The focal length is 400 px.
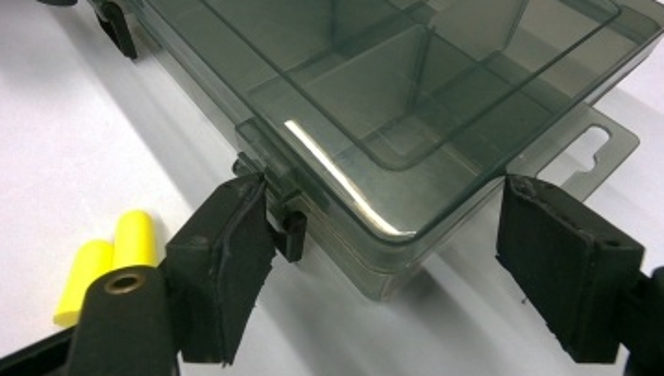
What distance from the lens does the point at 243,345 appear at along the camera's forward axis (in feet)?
0.38

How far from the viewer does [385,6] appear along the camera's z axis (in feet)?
0.44

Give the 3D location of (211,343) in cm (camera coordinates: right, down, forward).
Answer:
(-1.9, 2.5, 6.6)

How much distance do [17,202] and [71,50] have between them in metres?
0.08

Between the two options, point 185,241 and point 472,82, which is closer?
point 185,241

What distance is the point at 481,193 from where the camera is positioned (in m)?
0.09

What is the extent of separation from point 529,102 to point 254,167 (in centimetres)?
7.6

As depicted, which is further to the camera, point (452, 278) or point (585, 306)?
point (452, 278)

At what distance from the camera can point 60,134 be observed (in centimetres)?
15.4

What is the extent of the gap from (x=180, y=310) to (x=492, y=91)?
94 millimetres

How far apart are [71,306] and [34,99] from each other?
0.10 metres

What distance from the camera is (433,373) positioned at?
0.11 meters

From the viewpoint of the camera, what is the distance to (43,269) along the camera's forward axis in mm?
126

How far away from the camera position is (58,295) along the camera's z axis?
122 millimetres

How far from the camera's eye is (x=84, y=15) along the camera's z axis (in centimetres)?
19.3

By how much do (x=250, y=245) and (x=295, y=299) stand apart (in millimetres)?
48

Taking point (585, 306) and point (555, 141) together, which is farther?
point (555, 141)

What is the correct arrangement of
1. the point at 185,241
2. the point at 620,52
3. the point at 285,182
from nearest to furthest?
the point at 185,241, the point at 285,182, the point at 620,52

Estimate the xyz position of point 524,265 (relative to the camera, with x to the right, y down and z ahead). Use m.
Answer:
(0.041, 0.016, 0.084)

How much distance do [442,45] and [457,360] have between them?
9.3 cm

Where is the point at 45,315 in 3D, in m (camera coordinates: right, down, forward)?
(-0.082, 0.037, 0.119)

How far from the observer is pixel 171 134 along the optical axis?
155 millimetres

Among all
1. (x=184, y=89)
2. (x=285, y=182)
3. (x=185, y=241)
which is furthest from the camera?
(x=184, y=89)
